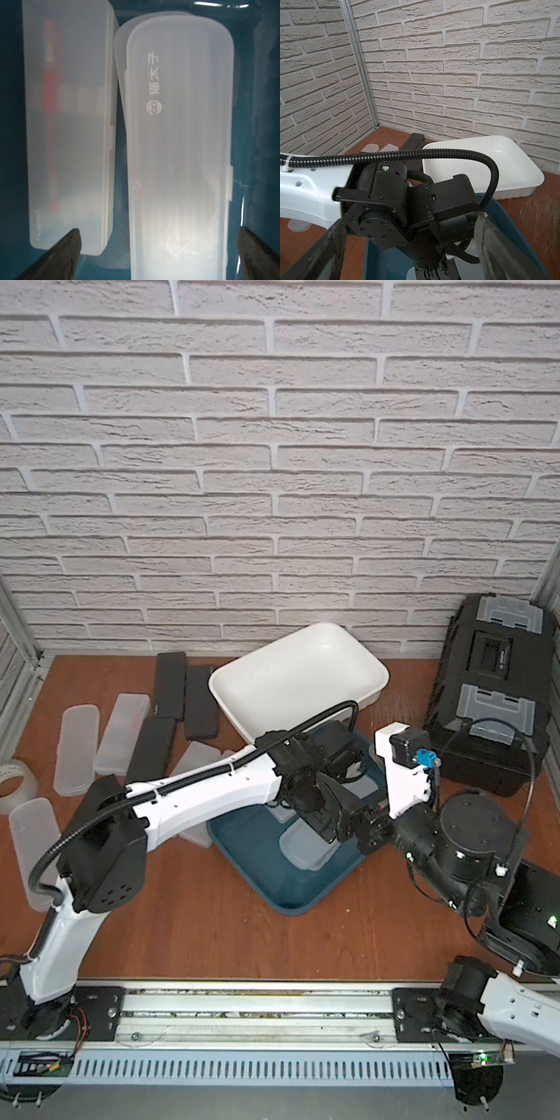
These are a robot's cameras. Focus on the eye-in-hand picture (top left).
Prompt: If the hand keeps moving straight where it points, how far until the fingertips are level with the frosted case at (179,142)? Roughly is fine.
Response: approx. 5cm

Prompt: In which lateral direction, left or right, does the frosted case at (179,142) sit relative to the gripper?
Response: right

